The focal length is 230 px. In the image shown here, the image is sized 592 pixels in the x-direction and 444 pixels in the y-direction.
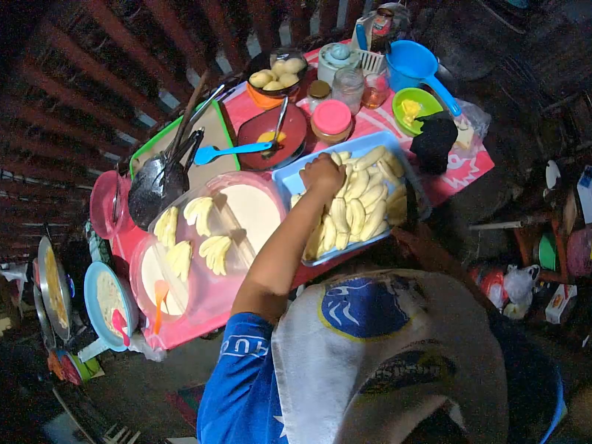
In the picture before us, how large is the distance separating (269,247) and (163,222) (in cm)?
33.1

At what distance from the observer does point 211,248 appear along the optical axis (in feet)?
1.536

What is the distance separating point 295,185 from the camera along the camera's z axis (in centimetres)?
55.4

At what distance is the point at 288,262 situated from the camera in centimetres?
33.5

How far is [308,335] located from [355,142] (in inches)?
18.36

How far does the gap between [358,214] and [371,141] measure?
8.04 inches

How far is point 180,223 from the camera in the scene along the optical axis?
0.508m

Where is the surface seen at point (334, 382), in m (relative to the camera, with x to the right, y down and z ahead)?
(0.026, 0.129, 0.148)

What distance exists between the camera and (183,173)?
23.80 inches

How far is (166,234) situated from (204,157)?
235 millimetres

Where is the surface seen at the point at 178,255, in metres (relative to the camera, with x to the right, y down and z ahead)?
(-0.278, 0.077, 0.483)

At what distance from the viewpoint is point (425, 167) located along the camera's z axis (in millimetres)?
496

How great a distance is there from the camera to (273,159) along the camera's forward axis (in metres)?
0.569

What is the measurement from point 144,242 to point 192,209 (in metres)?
0.229

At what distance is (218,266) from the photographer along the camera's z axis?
0.465 meters

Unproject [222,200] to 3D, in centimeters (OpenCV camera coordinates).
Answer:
(-18.6, -5.3, 55.1)

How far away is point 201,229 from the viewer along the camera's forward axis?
48.3 cm
